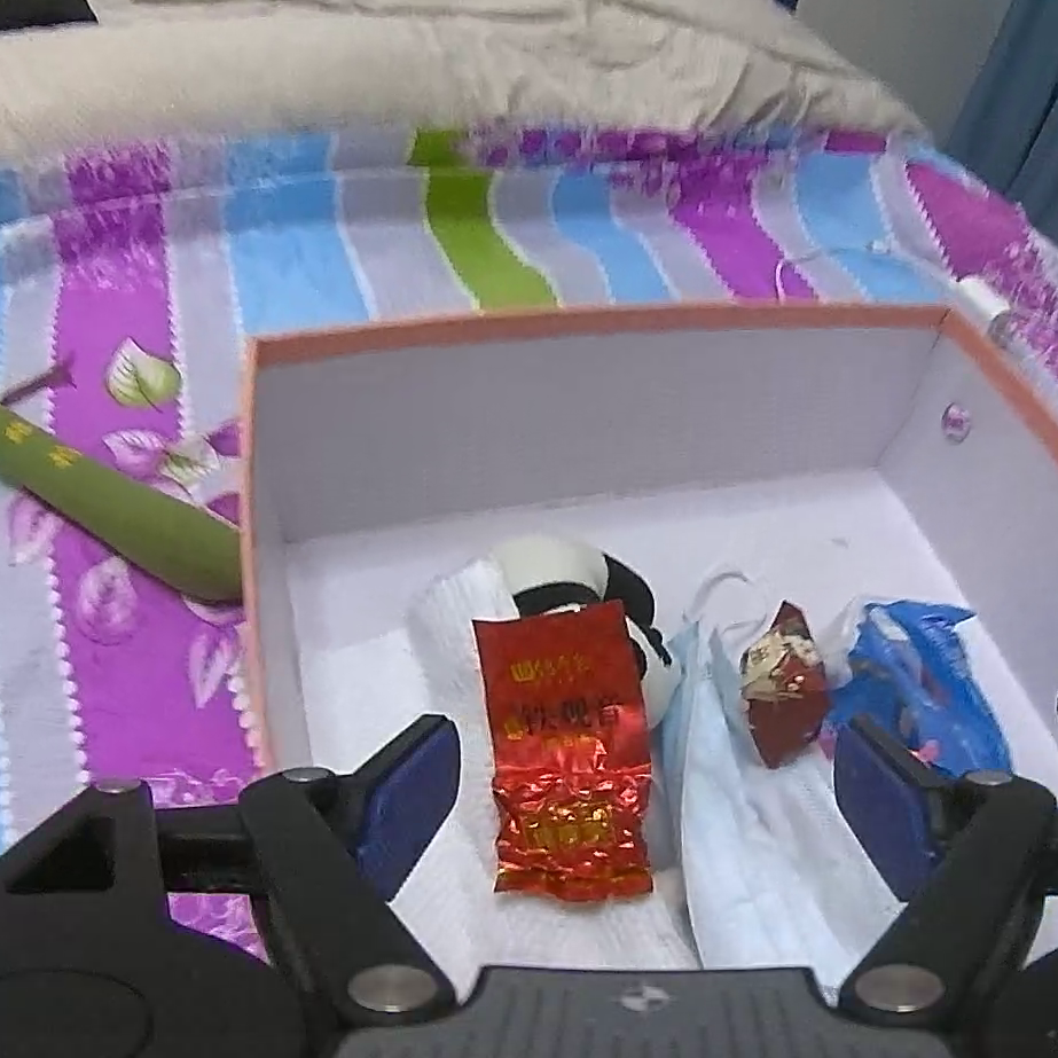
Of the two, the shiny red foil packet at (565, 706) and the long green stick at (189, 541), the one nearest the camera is the shiny red foil packet.
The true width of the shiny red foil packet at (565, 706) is 5.4 centimeters.
